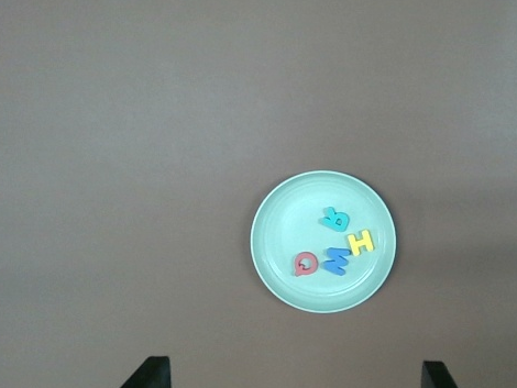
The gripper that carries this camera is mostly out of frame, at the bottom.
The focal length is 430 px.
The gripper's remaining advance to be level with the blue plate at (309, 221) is 0.44 m.
